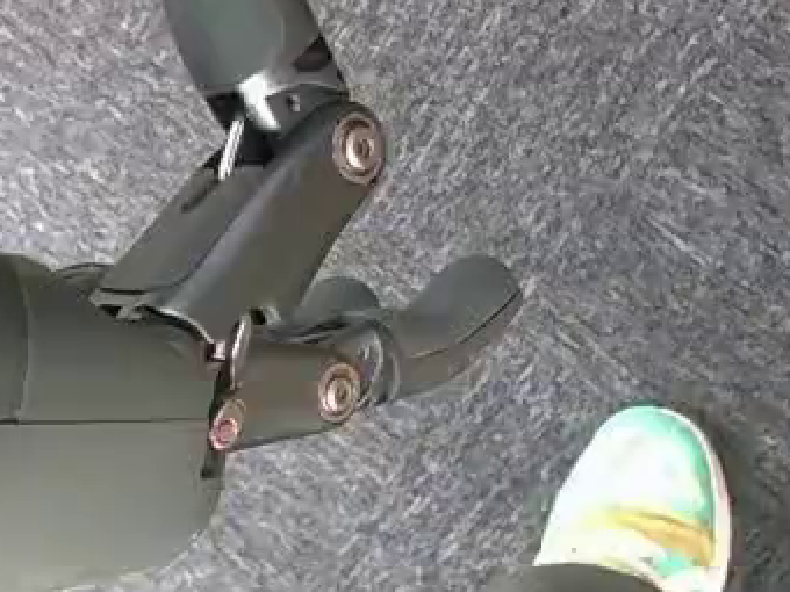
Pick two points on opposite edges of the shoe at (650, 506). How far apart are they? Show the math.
Real span ≈ 10.3 cm
Endpoints: (570, 472), (730, 541)
Span in pixels = √((730 − 570)² + (541 − 472)²) = 174 px
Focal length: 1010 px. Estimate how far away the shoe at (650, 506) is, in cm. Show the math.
Distance = focal length × real span / span in pixels = 1010 × 10.3 / 174 = 59.8 cm
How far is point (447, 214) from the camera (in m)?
0.692
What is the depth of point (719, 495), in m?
0.619
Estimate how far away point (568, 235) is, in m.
0.658
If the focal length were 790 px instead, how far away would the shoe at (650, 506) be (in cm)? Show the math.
Distance = focal length × real span / span in pixels = 790 × 10.3 / 174 = 46.8 cm
